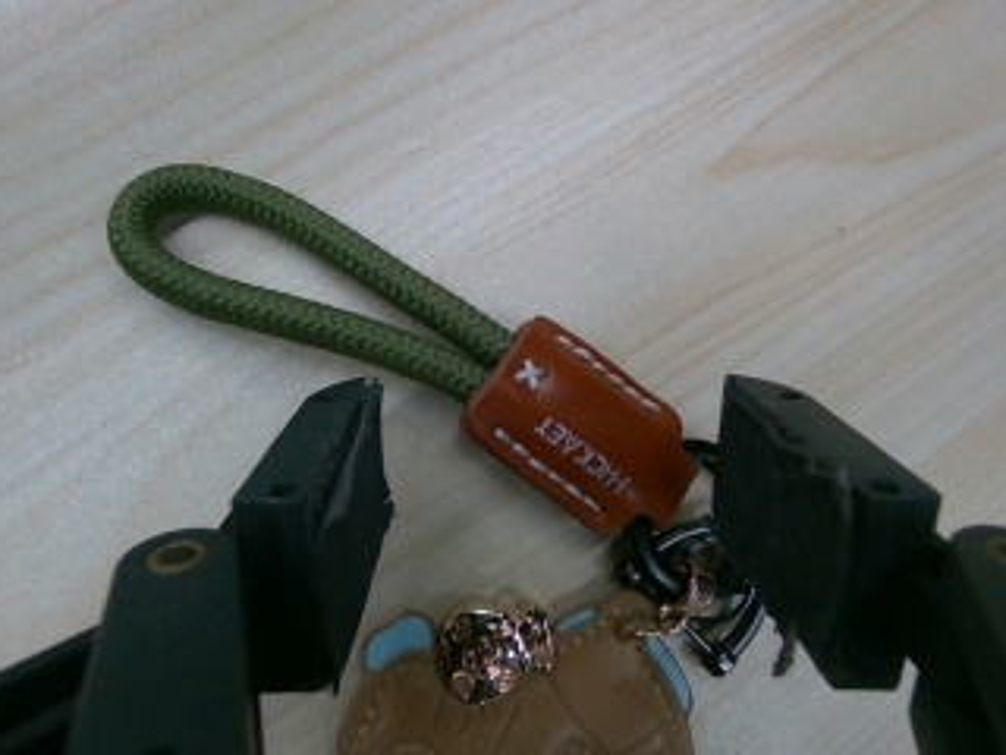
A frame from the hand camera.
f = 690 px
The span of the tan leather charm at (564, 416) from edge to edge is 0.9 inches.
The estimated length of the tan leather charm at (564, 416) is 1.5 inches.
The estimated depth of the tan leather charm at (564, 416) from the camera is 4.2 inches.
